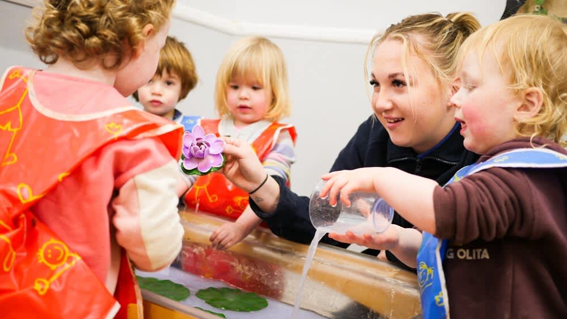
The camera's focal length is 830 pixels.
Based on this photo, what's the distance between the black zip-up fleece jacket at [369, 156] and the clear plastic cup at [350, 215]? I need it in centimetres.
28.0 cm
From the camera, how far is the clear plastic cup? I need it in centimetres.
128.6 cm
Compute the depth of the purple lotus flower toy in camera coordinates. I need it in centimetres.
129.7 cm
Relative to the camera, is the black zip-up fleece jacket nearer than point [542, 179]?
no
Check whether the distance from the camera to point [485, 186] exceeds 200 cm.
no
